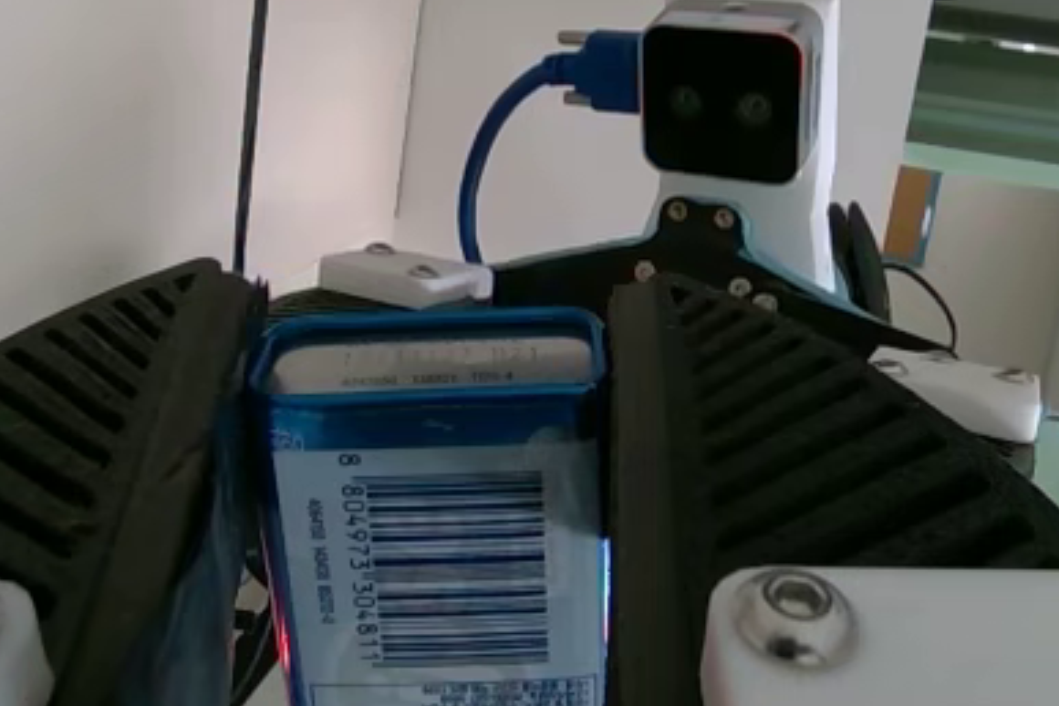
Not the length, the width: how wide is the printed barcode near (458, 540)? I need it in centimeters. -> 1.8 cm
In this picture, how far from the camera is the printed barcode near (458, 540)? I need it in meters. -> 0.112 m
